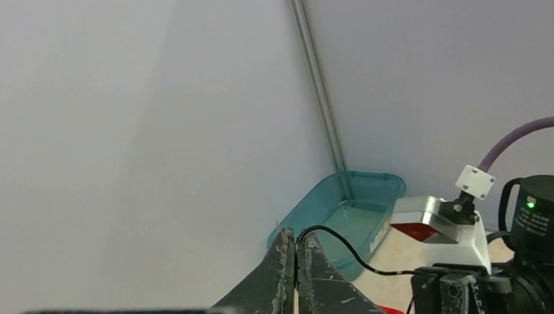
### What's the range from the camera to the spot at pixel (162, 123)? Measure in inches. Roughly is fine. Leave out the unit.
31

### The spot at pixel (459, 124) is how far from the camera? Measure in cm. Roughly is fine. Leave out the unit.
89

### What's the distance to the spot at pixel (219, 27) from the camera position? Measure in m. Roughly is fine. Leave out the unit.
0.86

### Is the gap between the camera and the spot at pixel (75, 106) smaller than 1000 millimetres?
Yep

